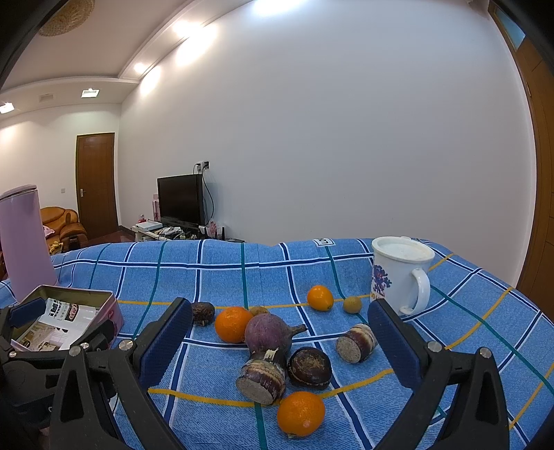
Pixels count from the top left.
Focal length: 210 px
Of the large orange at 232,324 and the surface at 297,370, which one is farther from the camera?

the large orange at 232,324

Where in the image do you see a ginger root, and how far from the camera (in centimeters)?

not found

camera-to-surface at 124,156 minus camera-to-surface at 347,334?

263.4 cm

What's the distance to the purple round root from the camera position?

18.8 cm

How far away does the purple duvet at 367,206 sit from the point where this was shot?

no purple duvet in view

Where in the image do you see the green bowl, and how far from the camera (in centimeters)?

not in view

